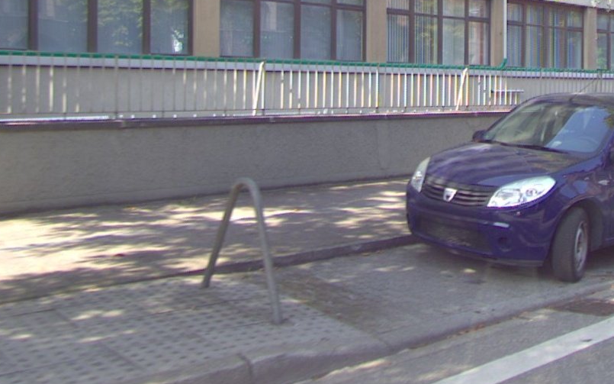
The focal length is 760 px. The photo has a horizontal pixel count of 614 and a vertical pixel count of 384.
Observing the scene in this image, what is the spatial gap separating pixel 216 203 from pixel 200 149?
873 mm

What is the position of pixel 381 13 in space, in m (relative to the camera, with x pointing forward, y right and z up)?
(22.70, 2.31, 5.23)

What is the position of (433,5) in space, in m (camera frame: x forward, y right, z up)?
(24.57, 4.25, 5.95)

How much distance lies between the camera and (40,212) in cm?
829

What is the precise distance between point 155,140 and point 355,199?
2473 millimetres

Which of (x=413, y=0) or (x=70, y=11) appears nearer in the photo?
(x=70, y=11)

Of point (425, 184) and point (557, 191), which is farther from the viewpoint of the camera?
point (425, 184)

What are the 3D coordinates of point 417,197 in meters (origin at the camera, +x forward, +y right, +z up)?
(6.81, 1.00, -0.04)

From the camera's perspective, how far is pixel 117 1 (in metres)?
18.3

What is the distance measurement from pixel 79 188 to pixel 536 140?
494cm

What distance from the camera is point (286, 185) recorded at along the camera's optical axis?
10.3 meters

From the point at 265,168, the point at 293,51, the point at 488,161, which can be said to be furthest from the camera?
the point at 293,51

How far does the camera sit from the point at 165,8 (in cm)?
1913

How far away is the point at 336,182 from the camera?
10.6m

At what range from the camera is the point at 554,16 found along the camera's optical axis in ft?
101

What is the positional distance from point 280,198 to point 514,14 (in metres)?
20.4

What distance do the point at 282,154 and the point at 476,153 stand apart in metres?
3.85

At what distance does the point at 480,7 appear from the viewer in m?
29.5

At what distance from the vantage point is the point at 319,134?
10.5 meters

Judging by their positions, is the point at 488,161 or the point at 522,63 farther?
the point at 522,63

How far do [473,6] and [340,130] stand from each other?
16906mm

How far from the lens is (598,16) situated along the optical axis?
29463 millimetres

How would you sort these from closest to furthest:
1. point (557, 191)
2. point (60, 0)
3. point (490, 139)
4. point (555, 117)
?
point (557, 191) → point (490, 139) → point (555, 117) → point (60, 0)
